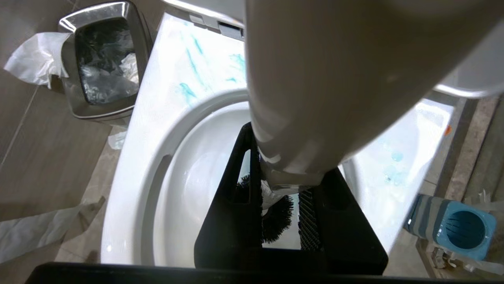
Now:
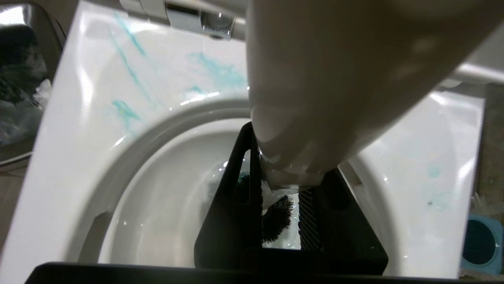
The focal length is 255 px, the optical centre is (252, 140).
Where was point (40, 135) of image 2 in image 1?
[137, 101]
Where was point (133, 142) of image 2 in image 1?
[190, 111]
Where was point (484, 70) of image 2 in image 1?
[441, 86]
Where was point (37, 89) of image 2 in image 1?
[122, 61]
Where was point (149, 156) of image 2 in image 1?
[198, 121]
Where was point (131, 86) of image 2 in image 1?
[192, 74]
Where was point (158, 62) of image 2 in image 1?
[210, 59]
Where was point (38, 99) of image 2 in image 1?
[123, 69]
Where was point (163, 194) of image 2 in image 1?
[206, 149]
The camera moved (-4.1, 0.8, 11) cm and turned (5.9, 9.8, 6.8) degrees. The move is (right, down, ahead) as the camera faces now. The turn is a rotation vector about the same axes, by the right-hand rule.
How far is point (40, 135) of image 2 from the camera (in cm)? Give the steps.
Same point in image 1: (137, 101)
Lens distortion: small
Without the rotation = (137, 101) rotated by (-5.9, -9.8, -6.8) degrees = (78, 143)
Shift in x = 78 − 40 = 38 px
Pixels from centre = 78 − 252 = -174 px
Depth = (focal length × move right − pixels from centre × move ahead) / shift = (255 × (-4.1) − (-174) × 11) / 38 = (-1045.5 − (-1914)) / 38 = 868.5 / 38 = 22.9 cm
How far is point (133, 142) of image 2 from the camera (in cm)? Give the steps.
Same point in image 1: (190, 111)
Lens distortion: small
Without the rotation = (190, 111) rotated by (-5.9, -9.8, -6.8) degrees = (140, 147)
Shift in x = 140 − 133 = 7 px, too small to triangulate
Depth ≈ 22.8 cm
